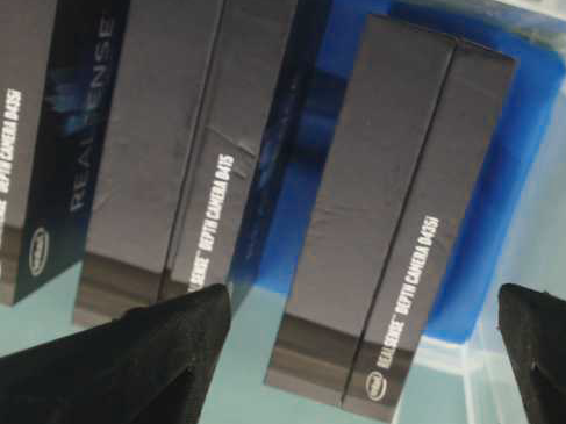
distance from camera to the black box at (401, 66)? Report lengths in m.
0.26 m.
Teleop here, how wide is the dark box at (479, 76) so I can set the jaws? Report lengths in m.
0.02 m.
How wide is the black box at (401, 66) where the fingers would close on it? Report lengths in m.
0.03 m.
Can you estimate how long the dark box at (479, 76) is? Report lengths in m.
0.14 m.
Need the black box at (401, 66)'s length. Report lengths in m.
0.14 m.
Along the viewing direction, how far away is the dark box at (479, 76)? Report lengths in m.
0.26 m.
